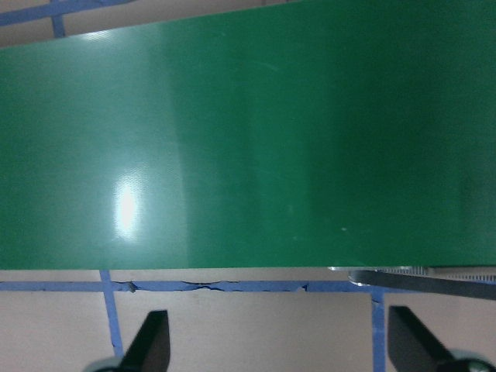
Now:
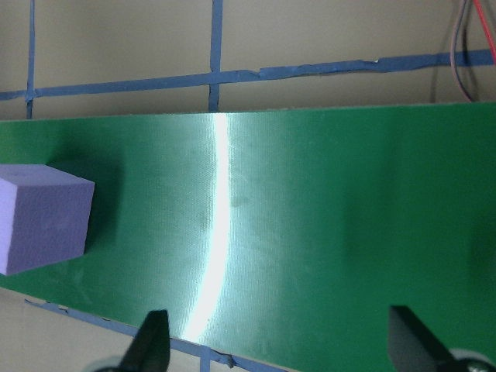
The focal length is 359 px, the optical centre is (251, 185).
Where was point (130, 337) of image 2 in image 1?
[31, 293]
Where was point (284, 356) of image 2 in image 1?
[165, 259]
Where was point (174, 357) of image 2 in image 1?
[78, 298]
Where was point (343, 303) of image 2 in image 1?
[206, 201]
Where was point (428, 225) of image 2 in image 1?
[262, 119]
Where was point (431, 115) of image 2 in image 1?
[250, 21]
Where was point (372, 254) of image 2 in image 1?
[222, 154]
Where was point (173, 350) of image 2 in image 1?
[76, 292]
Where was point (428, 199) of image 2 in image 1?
[258, 97]
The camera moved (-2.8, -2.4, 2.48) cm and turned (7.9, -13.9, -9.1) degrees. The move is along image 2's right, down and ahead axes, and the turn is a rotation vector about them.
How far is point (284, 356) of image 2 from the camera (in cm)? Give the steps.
In image 1: (165, 259)
Lens distortion: small
Without the rotation = (165, 259) rotated by (-7.9, 13.9, 9.1) degrees = (237, 301)
Parallax in y = 301 − 356 = -55 px
Pixels from centre = 301 − 185 = 116 px
Depth = (focal length × move down − pixels from centre × move ahead) ÷ parallax = (359 × (-2.4) − 116 × 2.48) ÷ (-55) = (-861.6 − 287.68) ÷ (-55) = -1149.28 ÷ (-55) = 20.9 cm
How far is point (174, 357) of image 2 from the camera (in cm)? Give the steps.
In image 1: (78, 298)
Lens distortion: small
Without the rotation = (78, 298) rotated by (-7.9, 13.9, 9.1) degrees = (152, 321)
Parallax in y = 321 − 357 = -36 px
Pixels from centre = 321 − 185 = 136 px
Depth = (focal length × move down − pixels from centre × move ahead) ÷ parallax = (359 × (-2.4) − 136 × 2.48) ÷ (-36) = (-861.6 − 337.28) ÷ (-36) = -1198.88 ÷ (-36) = 33.3 cm
